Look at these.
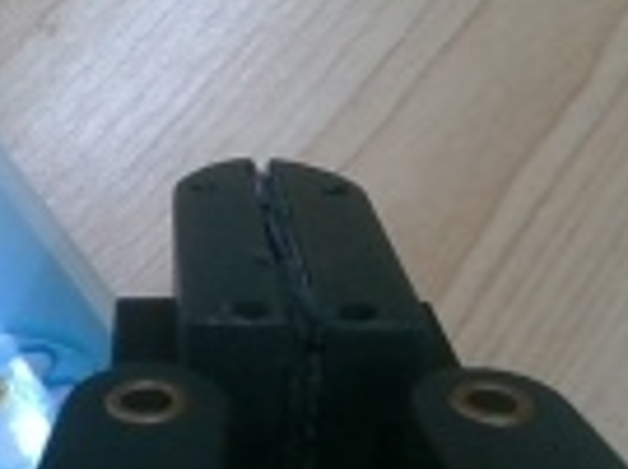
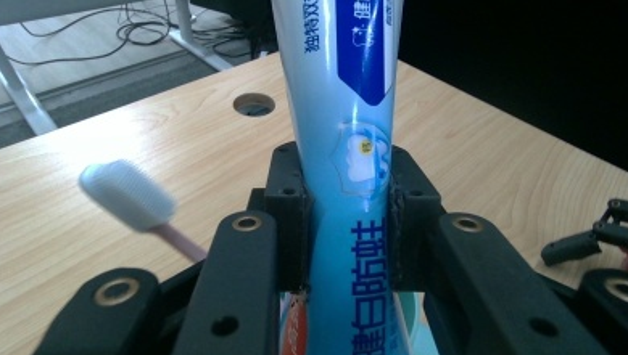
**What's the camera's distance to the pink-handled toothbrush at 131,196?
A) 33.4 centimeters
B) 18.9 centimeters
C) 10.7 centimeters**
C

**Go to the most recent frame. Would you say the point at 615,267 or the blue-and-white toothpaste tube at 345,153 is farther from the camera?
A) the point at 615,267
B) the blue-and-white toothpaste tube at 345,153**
A

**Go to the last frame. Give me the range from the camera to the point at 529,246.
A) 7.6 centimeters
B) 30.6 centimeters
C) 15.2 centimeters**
B

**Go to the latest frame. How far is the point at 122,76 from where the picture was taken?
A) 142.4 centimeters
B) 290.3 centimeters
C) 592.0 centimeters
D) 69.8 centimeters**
A

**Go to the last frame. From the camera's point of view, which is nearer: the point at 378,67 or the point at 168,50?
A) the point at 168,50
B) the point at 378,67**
B

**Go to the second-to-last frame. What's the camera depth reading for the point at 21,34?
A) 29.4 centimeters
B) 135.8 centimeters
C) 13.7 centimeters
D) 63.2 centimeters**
C

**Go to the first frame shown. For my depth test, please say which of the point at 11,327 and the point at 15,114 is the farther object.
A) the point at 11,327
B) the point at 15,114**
B

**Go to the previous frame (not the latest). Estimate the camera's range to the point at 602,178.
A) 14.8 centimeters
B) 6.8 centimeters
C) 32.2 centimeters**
A

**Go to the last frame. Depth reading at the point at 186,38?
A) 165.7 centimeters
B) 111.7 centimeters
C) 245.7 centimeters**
A

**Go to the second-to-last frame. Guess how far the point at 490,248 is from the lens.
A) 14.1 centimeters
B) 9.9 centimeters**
A

